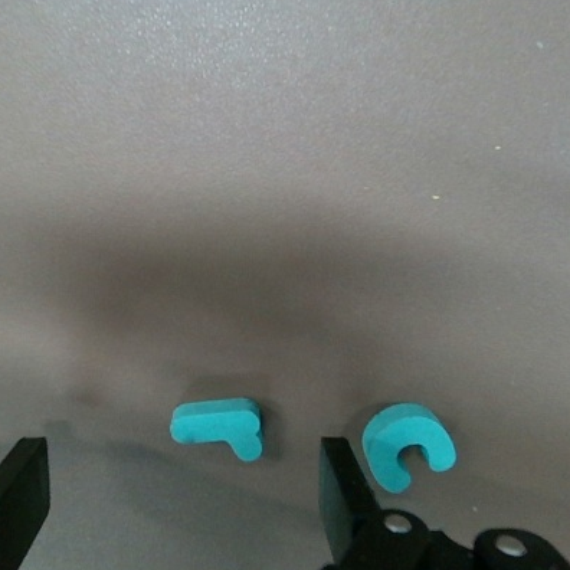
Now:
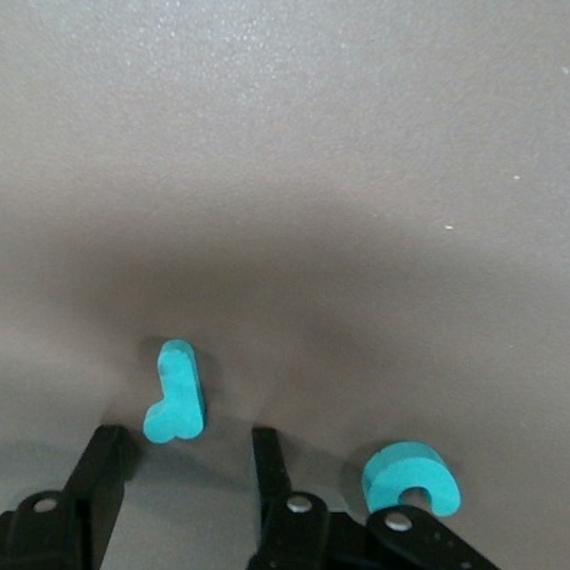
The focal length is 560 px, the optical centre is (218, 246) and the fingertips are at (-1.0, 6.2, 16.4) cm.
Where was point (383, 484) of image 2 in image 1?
[382, 442]
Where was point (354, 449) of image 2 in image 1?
[355, 412]
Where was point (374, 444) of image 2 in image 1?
[373, 406]
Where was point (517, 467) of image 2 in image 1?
[508, 422]
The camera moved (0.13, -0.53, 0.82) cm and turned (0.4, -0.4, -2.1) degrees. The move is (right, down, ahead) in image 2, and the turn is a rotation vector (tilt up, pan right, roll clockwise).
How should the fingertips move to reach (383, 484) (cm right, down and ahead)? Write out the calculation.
Same point in image 1: (382, 442)
Lens distortion: small
Without the rotation = (382, 442) rotated by (-0.4, 0.4, 2.1) degrees = (379, 453)
Parallax in y = 453 - 484 = -31 px
Pixels from centre = 453 - 246 = 207 px
Depth = (focal length · move down - pixels from centre · move ahead) / parallax = (560 · (-0.53) - 207 · 0.82) / (-31) = (-296.8 - 169.74) / (-31) = -466.54 / (-31) = 15.0 cm
Right of the camera = (x - centre x) · depth / focal length = (383 - 218) · 15.0 / 560 = 4.4 cm
Down from the camera = (y - centre y) · depth / focal length = (484 - 246) · 15.0 / 560 = 6.4 cm
Offset = (right, down, depth) - fingertips = (4.4, 6.4, 15.0) - (-1.0, 6.2, 16.4) = (5.4, 0.2, -1.4) cm
Between the fingers? no
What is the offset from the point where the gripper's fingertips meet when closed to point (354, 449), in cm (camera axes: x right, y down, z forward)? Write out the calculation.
Same point in image 1: (355, 412)
Lens distortion: small
Without the rotation = (355, 412) rotated by (-0.4, 0.4, 2.1) degrees = (353, 422)
Parallax in y = 422 - 449 = -27 px
Pixels from centre = 422 - 246 = 176 px
Depth = (focal length · move down - pixels from centre · move ahead) / parallax = (560 · (-0.53) - 176 · 0.82) / (-27) = (-296.8 - 144.32) / (-27) = -441.12 / (-27) = 16.3 cm
Right of the camera = (x - centre x) · depth / focal length = (354 - 218) · 16.3 / 560 = 4.0 cm
Down from the camera = (y - centre y) · depth / focal length = (449 - 246) · 16.3 / 560 = 5.9 cm
Offset = (right, down, depth) - fingertips = (4.0, 5.9, 16.3) - (-1.0, 6.2, 16.4) = (5.0, -0.3, -0.1) cm
Between the fingers? no
